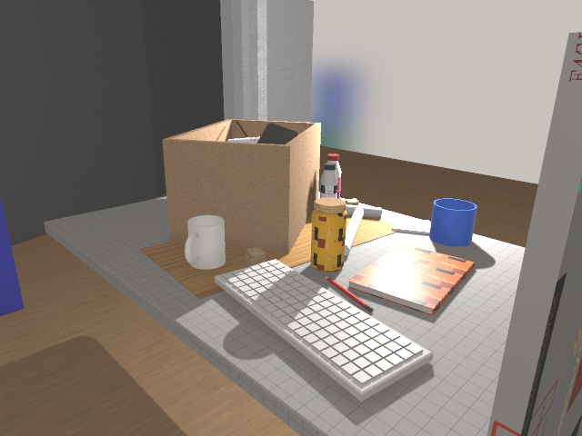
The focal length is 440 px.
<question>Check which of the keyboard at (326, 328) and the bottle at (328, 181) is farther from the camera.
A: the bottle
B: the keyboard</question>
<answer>A</answer>
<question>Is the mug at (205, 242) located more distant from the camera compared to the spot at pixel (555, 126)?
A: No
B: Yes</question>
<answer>B</answer>
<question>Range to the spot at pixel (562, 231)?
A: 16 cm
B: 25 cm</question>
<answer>B</answer>
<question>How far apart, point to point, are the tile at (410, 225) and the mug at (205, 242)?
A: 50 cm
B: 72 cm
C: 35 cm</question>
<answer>A</answer>
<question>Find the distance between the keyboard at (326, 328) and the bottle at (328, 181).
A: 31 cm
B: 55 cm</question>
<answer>B</answer>
